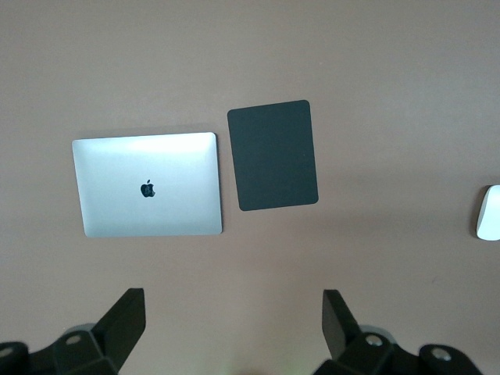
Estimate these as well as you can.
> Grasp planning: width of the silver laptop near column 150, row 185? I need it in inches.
The true width of the silver laptop near column 150, row 185 is 8.4 inches.
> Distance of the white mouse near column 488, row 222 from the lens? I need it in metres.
Measured from the camera, the white mouse near column 488, row 222 is 0.602 metres away.
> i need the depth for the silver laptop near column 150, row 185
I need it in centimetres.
From the viewpoint of this photo, the silver laptop near column 150, row 185 is 63.3 centimetres away.
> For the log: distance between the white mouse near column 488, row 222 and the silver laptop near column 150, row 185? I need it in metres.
A string stretched from the white mouse near column 488, row 222 to the silver laptop near column 150, row 185 would measure 0.692 metres.
